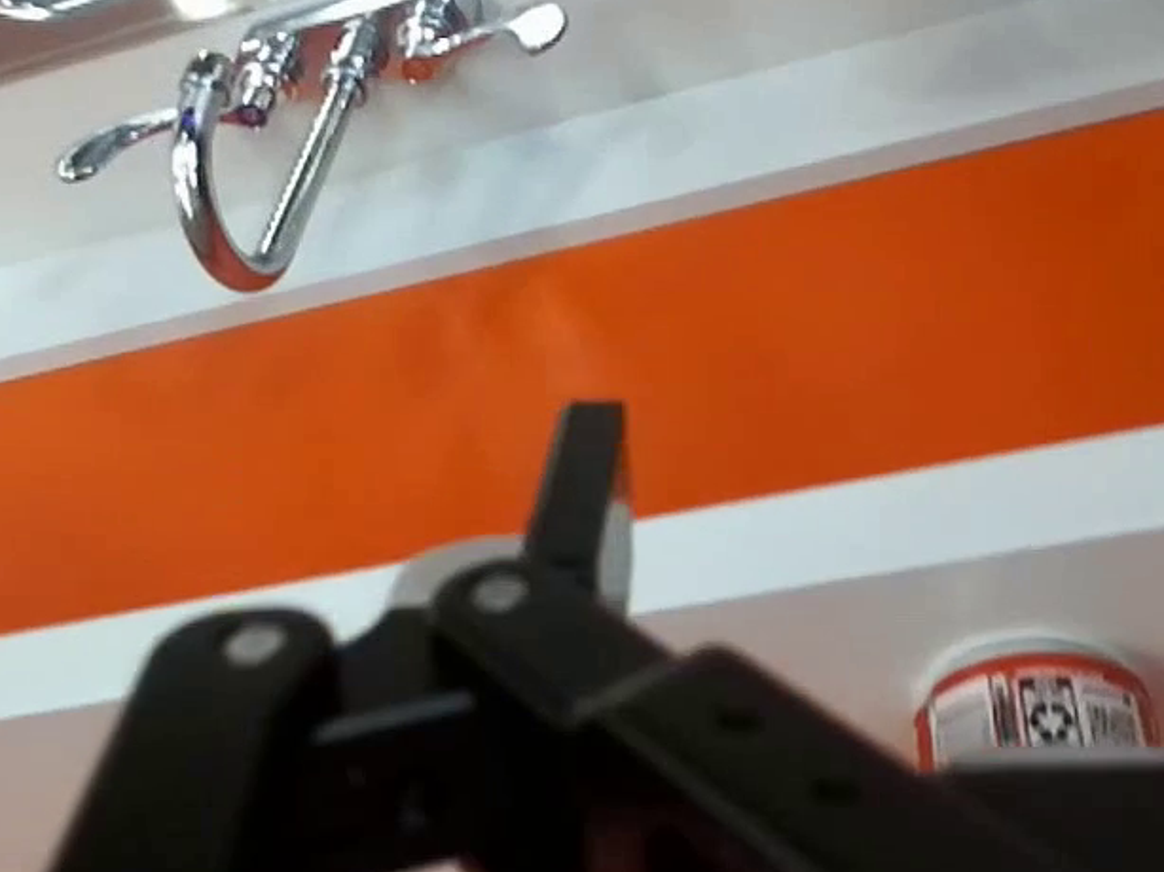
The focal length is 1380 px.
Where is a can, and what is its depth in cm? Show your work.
Pixel: (1026, 689)
Edge pixels: (918, 708), (1144, 685)
Size in pixels = √((1144 - 918)² + (708 - 685)²) = 227 px
Physical size ≈ 5.2 cm
Distance = focal length × physical size / size in pixels = 1380 × 5.2 / 227 = 31.6 cm
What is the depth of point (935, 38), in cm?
79.1
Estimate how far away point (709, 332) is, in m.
0.699
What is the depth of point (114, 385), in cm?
82.7
